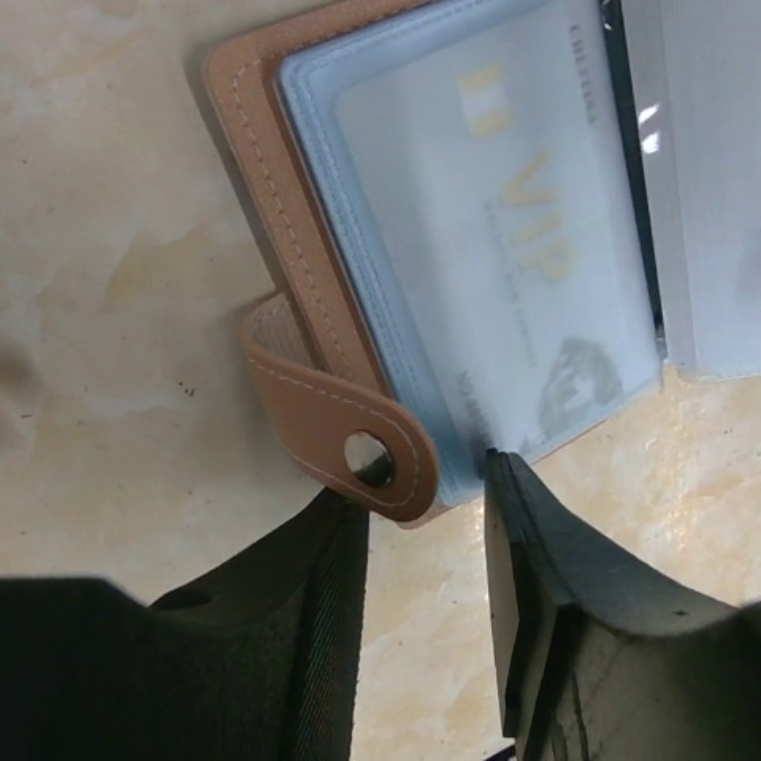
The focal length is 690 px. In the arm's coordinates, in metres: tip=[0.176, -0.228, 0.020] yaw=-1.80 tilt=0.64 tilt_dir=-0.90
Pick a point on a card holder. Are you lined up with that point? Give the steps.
Card holder: at (305, 336)
Going straight down, the gripper lands at: (436, 469)
Gap right in the picture ≈ -0.026 m
Gap up in the picture ≈ 0.033 m
Picture right, in the arm's axes = (cos(yaw), sin(yaw)) = (cos(-1.80), sin(-1.80)) = (-0.227, -0.974)
Picture up, in the arm's axes = (-sin(yaw), cos(yaw)) = (0.974, -0.227)
Move = gap right * picture right + gap up * picture up = -0.026 * (-0.227, -0.974) + 0.033 * (0.974, -0.227) = (0.038, 0.018) m
Goal = tip + move = (0.176, -0.228) + (0.038, 0.018) = (0.214, -0.210) m
Length of the move = sqrt(0.038^2 + 0.018^2) = 0.042 m
Lined up (within 0.02 m)? 0.042 >= 0.02, so no
